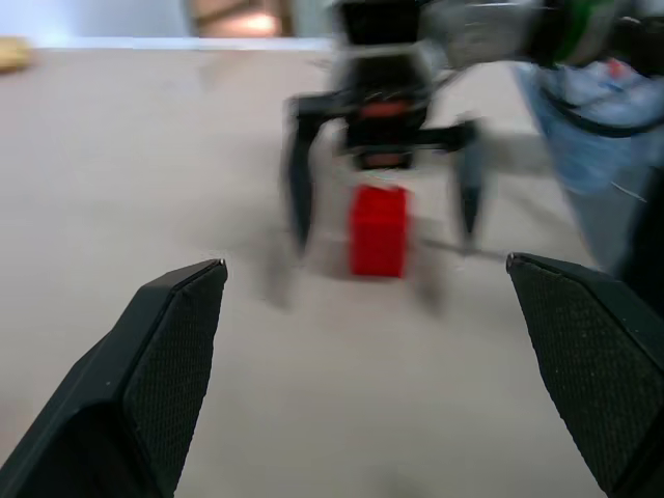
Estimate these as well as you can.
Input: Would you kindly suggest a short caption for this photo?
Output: Robot gripper reaching for a red block
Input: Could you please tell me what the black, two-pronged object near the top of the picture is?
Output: A robot gripper
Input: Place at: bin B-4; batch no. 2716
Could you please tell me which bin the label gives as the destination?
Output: Bin B-4
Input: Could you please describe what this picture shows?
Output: A robot arm's open gripper is positioned around a small red block on a pale tabletop, seen between two dark, textured gripper fingers in the foreground.
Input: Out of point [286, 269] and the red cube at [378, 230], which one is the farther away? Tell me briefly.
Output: I think point [286, 269].
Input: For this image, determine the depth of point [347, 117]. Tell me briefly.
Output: Roughly 22.6 centimetres.
